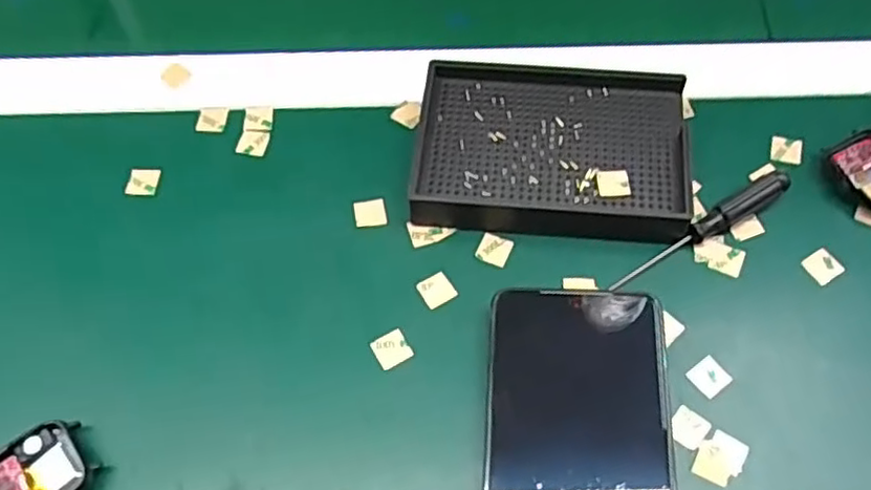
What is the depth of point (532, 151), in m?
0.343
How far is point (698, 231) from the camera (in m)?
0.329
